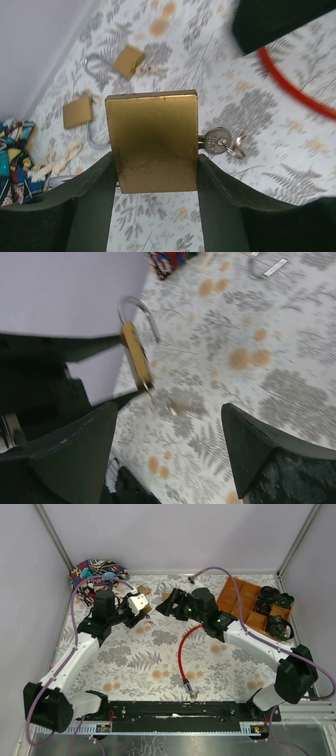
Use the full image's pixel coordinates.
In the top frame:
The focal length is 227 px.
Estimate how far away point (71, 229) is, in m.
0.068
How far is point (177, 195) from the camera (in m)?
0.354
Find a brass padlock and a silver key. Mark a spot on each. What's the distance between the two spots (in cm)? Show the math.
Brass padlock: pixel (152, 139), depth ≈ 12.8 cm
Silver key: pixel (218, 142), depth ≈ 14.0 cm
Offset across the image ≈ 4.0 cm
Depth offset = 14.0 - 12.8 = 1.2 cm
Distance = sqrt(offset across the image^2 + depth offset^2) = sqrt(4.0^2 + 1.2^2) = 4.2 cm
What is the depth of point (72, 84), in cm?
48.9
